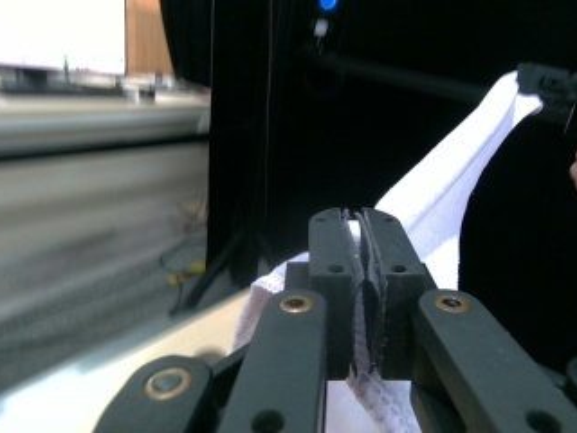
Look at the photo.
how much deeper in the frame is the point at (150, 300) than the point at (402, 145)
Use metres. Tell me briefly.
by 0.48 metres
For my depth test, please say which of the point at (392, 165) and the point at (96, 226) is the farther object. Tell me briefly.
The point at (96, 226).
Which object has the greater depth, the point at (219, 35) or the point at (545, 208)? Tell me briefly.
Looks like the point at (219, 35).
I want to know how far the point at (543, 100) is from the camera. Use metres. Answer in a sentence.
It's about 0.32 metres away.
